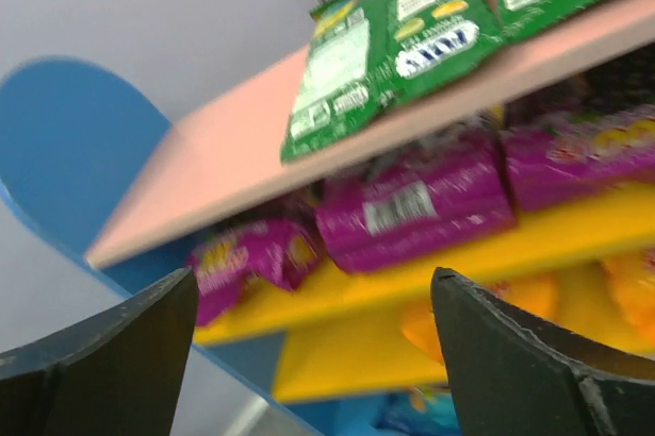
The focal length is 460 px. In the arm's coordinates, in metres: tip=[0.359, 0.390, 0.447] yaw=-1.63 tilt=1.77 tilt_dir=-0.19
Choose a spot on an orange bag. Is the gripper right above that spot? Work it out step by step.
Orange bag: at (531, 292)
Going straight down, the gripper lands at: (355, 323)
Gap right in the picture ≈ 0.054 m
Gap up in the picture ≈ 0.130 m
Picture right, in the arm's axes = (cos(yaw), sin(yaw)) = (cos(-1.63), sin(-1.63)) = (-0.059, -0.998)
Picture up, in the arm's axes = (-sin(yaw), cos(yaw)) = (0.998, -0.059)
Move = gap right × picture right + gap up × picture up = 0.054 × (-0.059, -0.998) + 0.130 × (0.998, -0.059) = (0.127, -0.062) m
Target = tip + move = (0.359, 0.390) + (0.127, -0.062) = (0.486, 0.328) m
Distance to move = √(0.127² + (-0.062)²) = 0.141 m
Lined up (within 0.02 m)? 0.141 ≥ 0.02, so no
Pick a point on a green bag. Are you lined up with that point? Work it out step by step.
Green bag: at (444, 27)
Going straight down, the gripper lands at: (355, 323)
Gap right in the picture ≈ 0.079 m
Gap up in the picture ≈ 0.140 m
Picture right, in the arm's axes = (cos(yaw), sin(yaw)) = (cos(-1.63), sin(-1.63)) = (-0.059, -0.998)
Picture up, in the arm's axes = (-sin(yaw), cos(yaw)) = (0.998, -0.059)
Move = gap right × picture right + gap up × picture up = 0.079 × (-0.059, -0.998) + 0.140 × (0.998, -0.059) = (0.135, -0.087) m
Target = tip + move = (0.359, 0.390) + (0.135, -0.087) = (0.494, 0.303) m
Distance to move = √(0.135² + (-0.087)²) = 0.161 m
Lined up (within 0.02 m)? 0.161 ≥ 0.02, so no
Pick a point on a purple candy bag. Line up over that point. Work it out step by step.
Purple candy bag: at (265, 250)
Going straight down, the gripper lands at: (355, 323)
Gap right in the picture ≈ -0.100 m
Gap up in the picture ≈ 0.158 m
Picture right, in the arm's axes = (cos(yaw), sin(yaw)) = (cos(-1.63), sin(-1.63)) = (-0.059, -0.998)
Picture up, in the arm's axes = (-sin(yaw), cos(yaw)) = (0.998, -0.059)
Move = gap right × picture right + gap up × picture up = -0.100 × (-0.059, -0.998) + 0.158 × (0.998, -0.059) = (0.164, 0.090) m
Target = tip + move = (0.359, 0.390) + (0.164, 0.090) = (0.523, 0.480) m
Distance to move = √(0.164² + 0.090²) = 0.187 m
Lined up already (within 0.02 m)? 0.187 ≥ 0.02, so no
